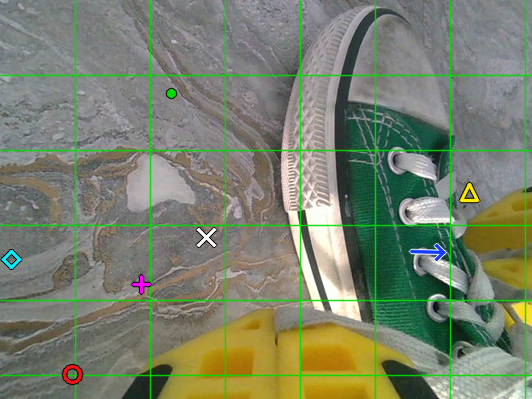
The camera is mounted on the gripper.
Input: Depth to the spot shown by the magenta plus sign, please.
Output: 9.6 cm
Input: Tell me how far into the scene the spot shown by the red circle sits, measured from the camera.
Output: 8.3 cm
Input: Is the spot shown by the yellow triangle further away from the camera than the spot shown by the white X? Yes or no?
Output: Yes
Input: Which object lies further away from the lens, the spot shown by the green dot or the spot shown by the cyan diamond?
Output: The spot shown by the green dot
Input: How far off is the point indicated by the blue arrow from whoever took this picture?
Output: 11.6 cm
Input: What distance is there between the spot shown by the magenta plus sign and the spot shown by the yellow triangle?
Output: 22.0 cm
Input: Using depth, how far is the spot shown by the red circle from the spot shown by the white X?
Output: 5.1 cm
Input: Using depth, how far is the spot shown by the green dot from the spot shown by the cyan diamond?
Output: 6.8 cm
